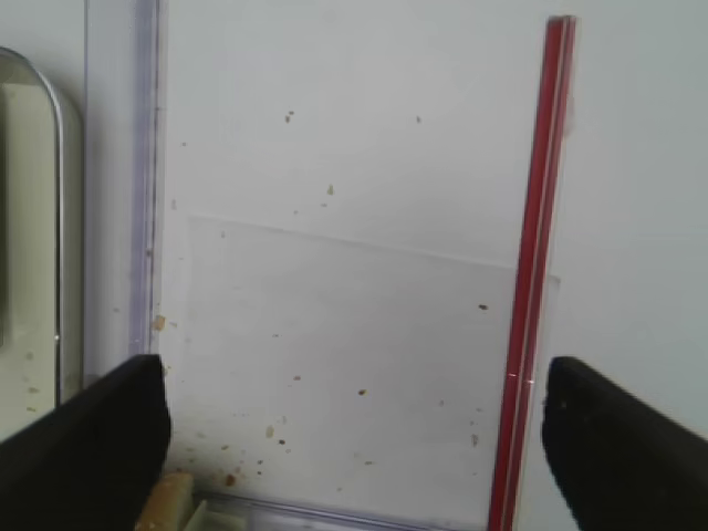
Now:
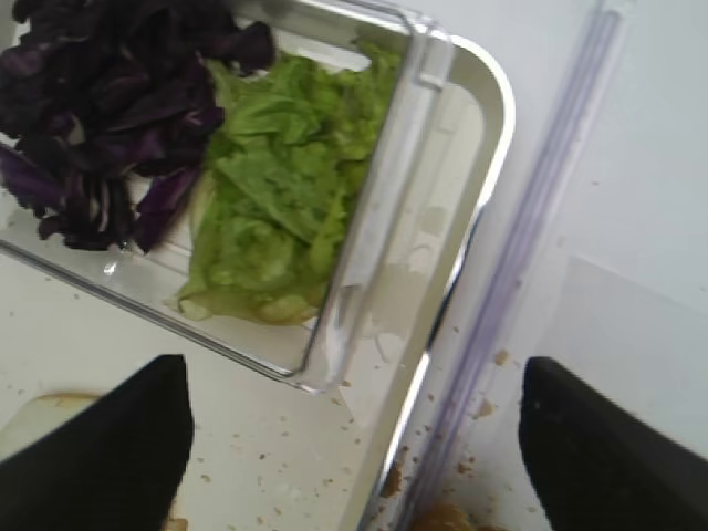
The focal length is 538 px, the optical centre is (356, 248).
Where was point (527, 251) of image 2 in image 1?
[149, 221]
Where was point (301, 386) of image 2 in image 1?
out of view
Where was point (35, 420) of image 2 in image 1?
out of view
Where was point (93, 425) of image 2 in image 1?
on the gripper
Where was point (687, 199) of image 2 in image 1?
[259, 140]
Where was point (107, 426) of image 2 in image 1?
on the gripper
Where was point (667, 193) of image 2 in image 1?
[242, 138]
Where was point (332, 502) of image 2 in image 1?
hidden
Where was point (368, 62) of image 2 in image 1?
out of view
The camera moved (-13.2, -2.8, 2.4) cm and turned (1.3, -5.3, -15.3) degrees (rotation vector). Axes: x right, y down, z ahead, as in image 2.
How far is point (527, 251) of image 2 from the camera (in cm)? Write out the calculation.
Match in image 1: (149, 221)
Lens distortion: small
Without the rotation = (149, 221) rotated by (-1.3, 5.3, 15.3) degrees = (216, 188)
Disparity in x = 216 - 527 = -311 px
Pixels from centre = 216 - 356 = -140 px
Depth = (focal length * move right - pixels from centre * move ahead) / disparity = (538 * (-13.2) - (-140) * 2.4) / (-311) = (-7101.6 - (-336)) / (-311) = -6765.6 / (-311) = 21.8 cm
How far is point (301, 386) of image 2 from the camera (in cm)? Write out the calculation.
Match in image 1: out of view, so can't triangulate
Estimated depth: about 19.1 cm
